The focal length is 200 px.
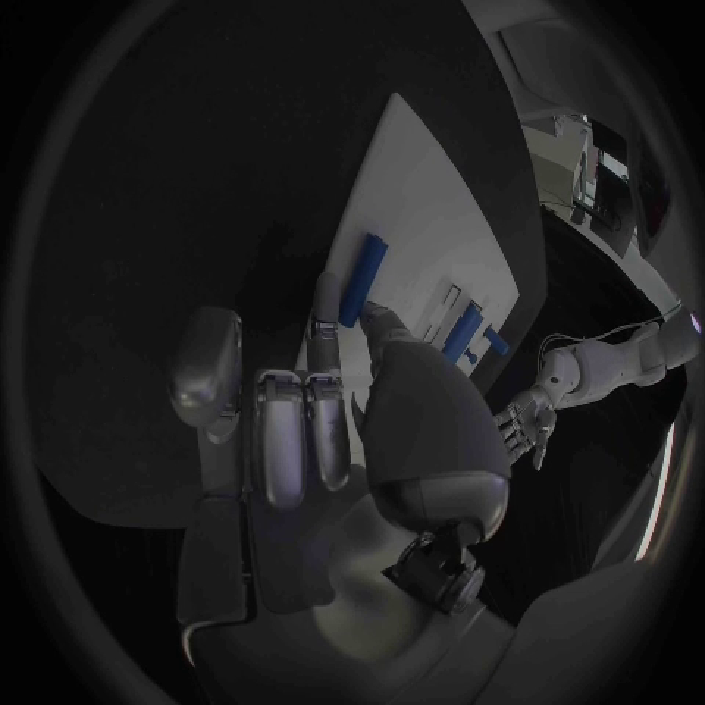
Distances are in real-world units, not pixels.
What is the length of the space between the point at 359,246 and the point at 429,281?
81 millimetres

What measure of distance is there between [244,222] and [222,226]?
12mm

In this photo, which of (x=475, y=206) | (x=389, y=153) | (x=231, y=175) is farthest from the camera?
(x=475, y=206)

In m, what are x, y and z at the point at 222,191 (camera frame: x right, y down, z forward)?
(-0.065, -0.065, 0.077)

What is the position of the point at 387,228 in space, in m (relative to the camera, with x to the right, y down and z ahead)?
(0.026, -0.066, 0.123)

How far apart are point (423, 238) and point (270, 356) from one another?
139 millimetres

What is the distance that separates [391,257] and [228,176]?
0.369 feet

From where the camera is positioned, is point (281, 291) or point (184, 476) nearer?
point (281, 291)

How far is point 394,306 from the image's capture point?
16.4 cm

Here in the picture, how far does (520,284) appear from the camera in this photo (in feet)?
0.958

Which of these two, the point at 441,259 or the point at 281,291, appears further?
the point at 441,259

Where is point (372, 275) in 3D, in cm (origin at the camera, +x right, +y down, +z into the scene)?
(1.4, -3.7, 12.0)

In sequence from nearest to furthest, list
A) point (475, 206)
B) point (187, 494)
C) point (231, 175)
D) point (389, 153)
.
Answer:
point (231, 175) → point (389, 153) → point (475, 206) → point (187, 494)

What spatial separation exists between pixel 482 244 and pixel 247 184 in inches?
8.63

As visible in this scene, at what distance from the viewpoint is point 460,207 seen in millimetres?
139

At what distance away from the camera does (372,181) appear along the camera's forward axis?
10.2cm

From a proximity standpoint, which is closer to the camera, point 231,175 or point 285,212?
point 231,175

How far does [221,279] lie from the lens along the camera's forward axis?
0.100m

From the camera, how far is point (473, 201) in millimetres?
141

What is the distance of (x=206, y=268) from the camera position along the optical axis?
0.305 feet

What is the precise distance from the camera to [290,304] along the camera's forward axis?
0.129 m

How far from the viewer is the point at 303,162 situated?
3.41 inches

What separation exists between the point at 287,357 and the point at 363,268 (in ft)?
0.263
